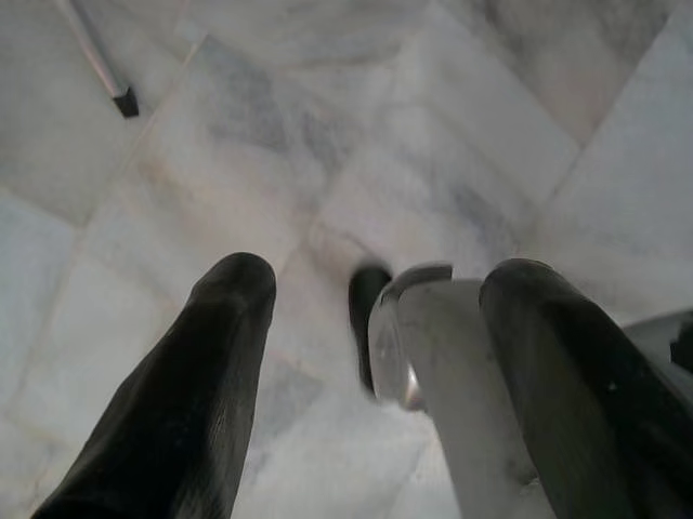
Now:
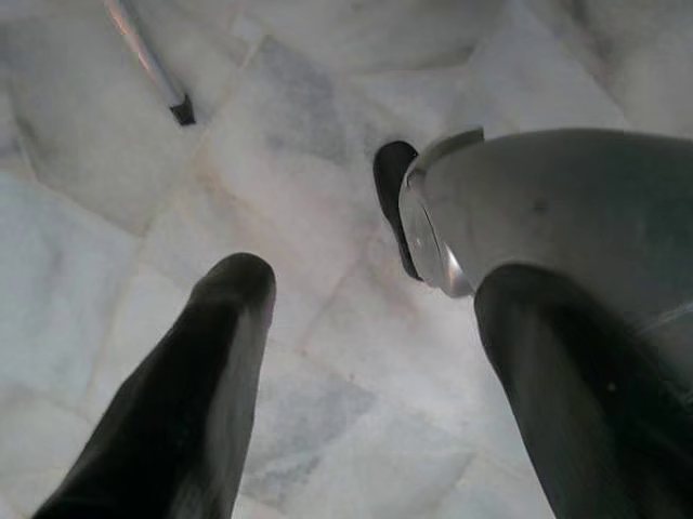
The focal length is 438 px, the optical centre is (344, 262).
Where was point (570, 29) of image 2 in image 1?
[485, 29]
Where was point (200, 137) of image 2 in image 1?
[143, 129]
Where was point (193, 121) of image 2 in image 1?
[136, 113]
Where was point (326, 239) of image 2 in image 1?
[268, 224]
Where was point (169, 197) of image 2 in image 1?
[112, 187]
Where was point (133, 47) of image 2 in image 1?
[75, 35]
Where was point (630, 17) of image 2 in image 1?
[536, 20]
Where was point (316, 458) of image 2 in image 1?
[265, 455]
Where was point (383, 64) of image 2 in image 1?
[318, 60]
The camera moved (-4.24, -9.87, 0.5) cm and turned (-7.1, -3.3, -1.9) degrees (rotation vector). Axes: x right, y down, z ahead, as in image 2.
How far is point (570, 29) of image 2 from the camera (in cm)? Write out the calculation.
In image 1: (485, 29)
Lens distortion: small
Without the rotation = (485, 29) rotated by (7.1, 3.3, 1.9) degrees = (535, -46)
Disparity in y = -46 − 29 = -75 px
Pixels from centre = -46 − 262 = -308 px
Depth = (focal length × move down − pixels from centre × move ahead) / disparity = (438 × (-9.87) − (-308) × 0.5) / (-75) = (-4323.06 − (-154)) / (-75) = -4169.06 / (-75) = 55.6 cm
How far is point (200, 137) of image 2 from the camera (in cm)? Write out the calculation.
In image 1: (143, 129)
Lens distortion: small
Without the rotation = (143, 129) rotated by (7.1, 3.3, 1.9) degrees = (170, 65)
Disparity in y = 65 − 137 = -72 px
Pixels from centre = 65 − 262 = -197 px
Depth = (focal length × move down − pixels from centre × move ahead) / disparity = (438 × (-9.87) − (-197) × 0.5) / (-72) = (-4323.06 − (-98.5)) / (-72) = -4224.56 / (-72) = 58.7 cm
